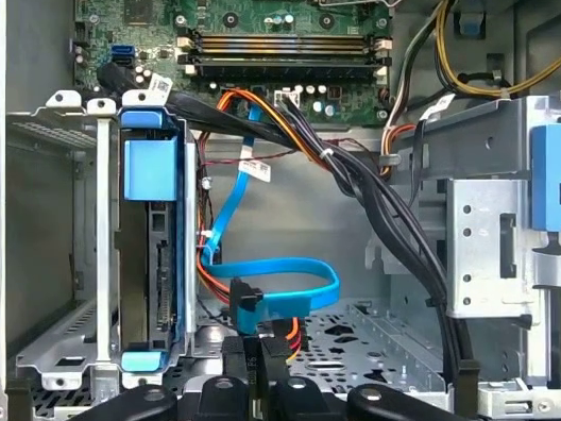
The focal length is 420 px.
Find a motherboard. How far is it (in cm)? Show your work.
Pixel: (213, 13)
Opposite edges: (75, 30), (389, 30)
Size in the image = 389 − 75 = 314 px
True size ≈ 24.1 cm
Depth = focal length × true size ÷ size in the image = 420 × 24.1 ÷ 314 = 32.2 cm
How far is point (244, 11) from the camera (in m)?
0.325
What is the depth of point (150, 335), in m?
0.188
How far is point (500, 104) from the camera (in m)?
0.197
